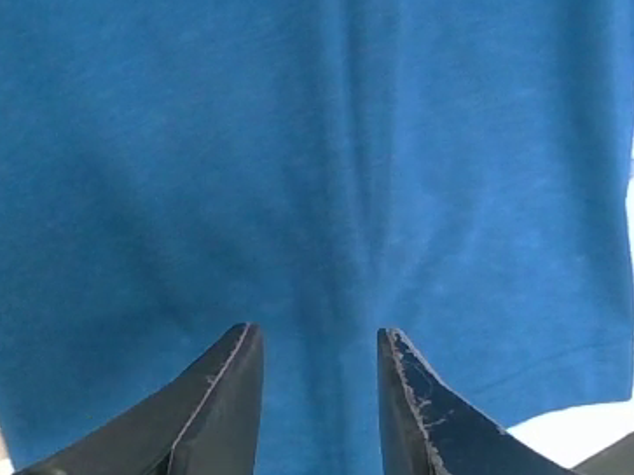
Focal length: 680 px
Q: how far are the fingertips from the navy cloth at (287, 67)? 0.065 m
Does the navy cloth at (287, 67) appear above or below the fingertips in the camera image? above
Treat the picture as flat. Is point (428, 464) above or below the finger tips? below
